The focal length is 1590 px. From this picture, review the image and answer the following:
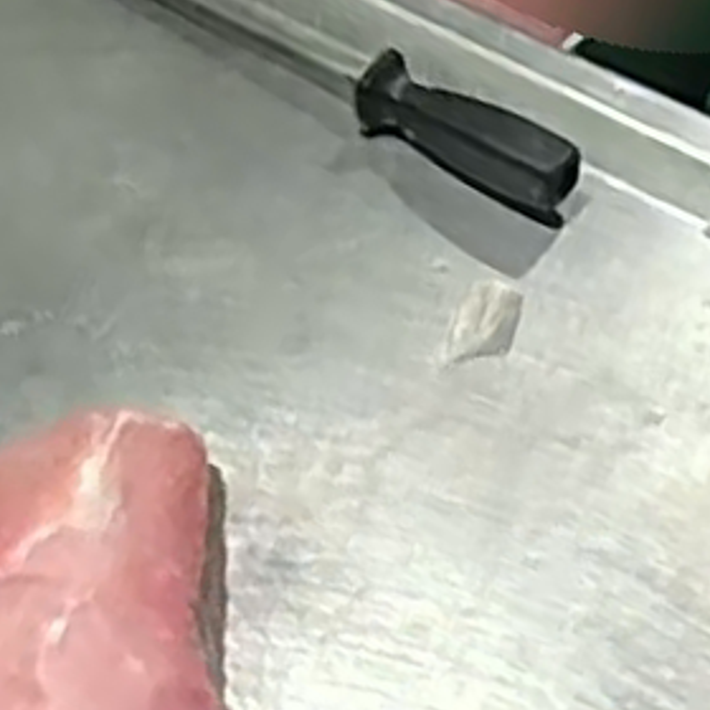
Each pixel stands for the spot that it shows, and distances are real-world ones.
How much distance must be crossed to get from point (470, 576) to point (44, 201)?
300 mm

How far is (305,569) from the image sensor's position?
0.675m

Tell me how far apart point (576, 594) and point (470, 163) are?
0.241 metres

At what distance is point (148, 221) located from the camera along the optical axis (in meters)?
0.799

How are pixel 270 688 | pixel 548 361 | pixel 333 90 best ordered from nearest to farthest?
pixel 270 688 → pixel 548 361 → pixel 333 90

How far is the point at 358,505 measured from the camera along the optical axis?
27.31 inches

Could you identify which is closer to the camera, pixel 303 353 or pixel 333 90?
pixel 303 353

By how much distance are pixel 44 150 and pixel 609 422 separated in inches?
12.90

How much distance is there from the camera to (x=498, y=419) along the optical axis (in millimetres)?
720

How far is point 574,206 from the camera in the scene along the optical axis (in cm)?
79.7

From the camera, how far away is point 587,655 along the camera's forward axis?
63.8cm

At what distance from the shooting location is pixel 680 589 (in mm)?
659

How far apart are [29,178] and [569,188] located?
27.2 centimetres

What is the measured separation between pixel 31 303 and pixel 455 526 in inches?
9.28

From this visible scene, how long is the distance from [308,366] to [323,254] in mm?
69

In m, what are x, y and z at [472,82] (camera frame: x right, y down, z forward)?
(0.062, -0.142, 0.834)

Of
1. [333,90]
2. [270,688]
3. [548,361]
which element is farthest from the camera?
[333,90]

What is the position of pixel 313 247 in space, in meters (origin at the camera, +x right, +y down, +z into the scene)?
(-0.020, -0.052, 0.785)

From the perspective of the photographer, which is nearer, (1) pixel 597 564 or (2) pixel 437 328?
(1) pixel 597 564

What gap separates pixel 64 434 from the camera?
660mm

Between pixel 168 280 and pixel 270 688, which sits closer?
pixel 270 688

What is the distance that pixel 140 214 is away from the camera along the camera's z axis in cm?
80.1

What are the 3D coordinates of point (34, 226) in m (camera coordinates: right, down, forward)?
(-0.157, -0.062, 0.799)
